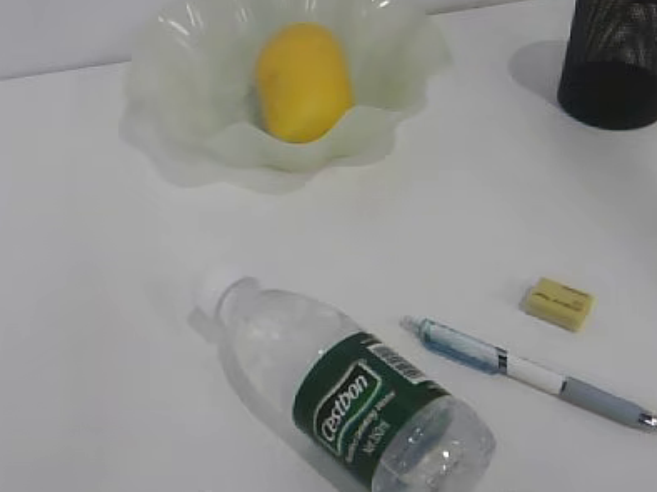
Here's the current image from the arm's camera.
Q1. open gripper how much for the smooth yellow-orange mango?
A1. 61 mm

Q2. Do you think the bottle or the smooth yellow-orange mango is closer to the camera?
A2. the bottle

